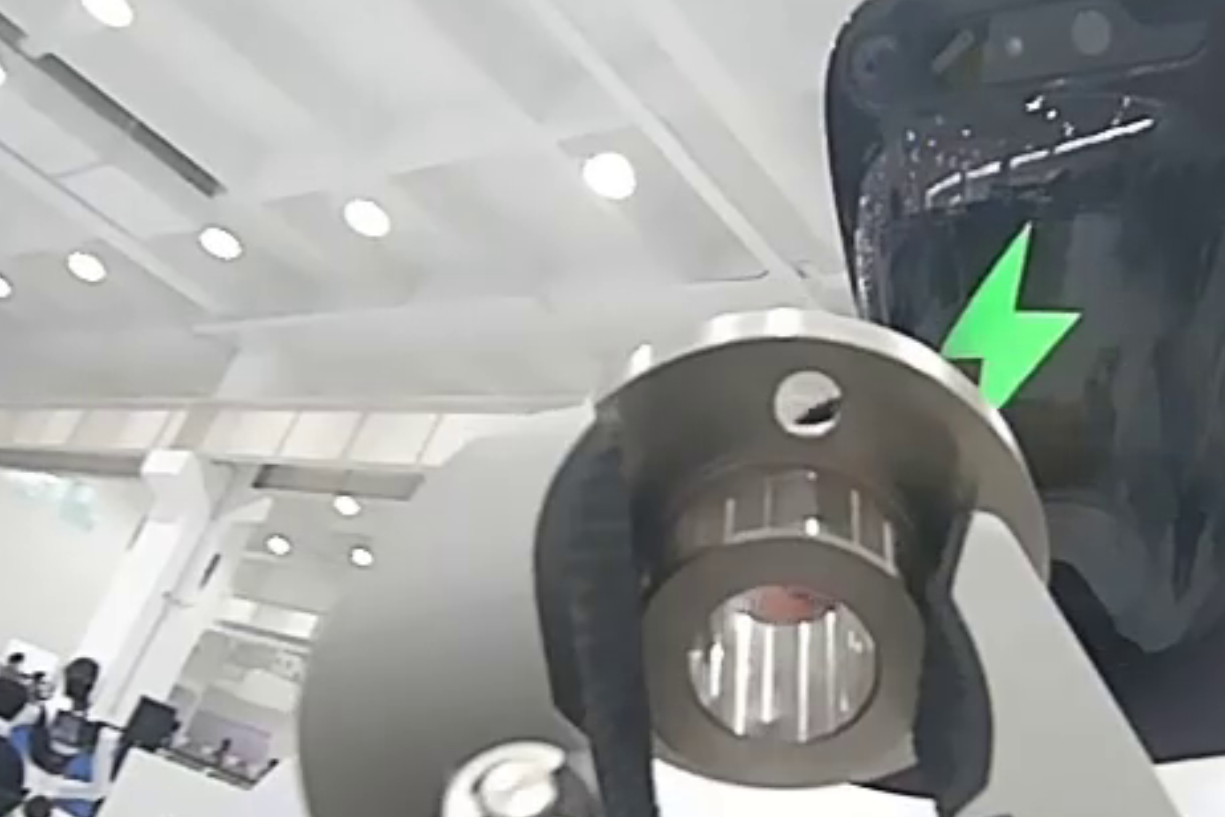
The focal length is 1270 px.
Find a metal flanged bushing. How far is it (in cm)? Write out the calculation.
Position in the image: (815, 462)
Opposite edges: (798, 311), (873, 775)
Size in the image = √((873 − 798)² + (775 − 311)²) = 470 px
Real size ≈ 5.0 cm
Depth = focal length × real size / size in the image = 1270 × 5.0 / 470 = 13.5 cm
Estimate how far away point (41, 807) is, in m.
5.377
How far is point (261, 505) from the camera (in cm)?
752.2
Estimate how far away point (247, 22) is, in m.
6.086
